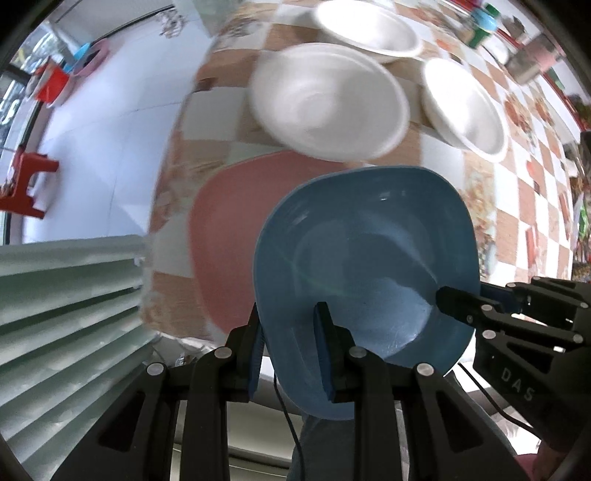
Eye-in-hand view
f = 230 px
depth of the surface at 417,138 Approx. 0.225 m.
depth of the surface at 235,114 Approx. 0.226 m.
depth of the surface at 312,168 Approx. 0.220 m.
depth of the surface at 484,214 Approx. 0.224 m.
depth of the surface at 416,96 Approx. 0.222 m.
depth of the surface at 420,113 Approx. 0.223 m.
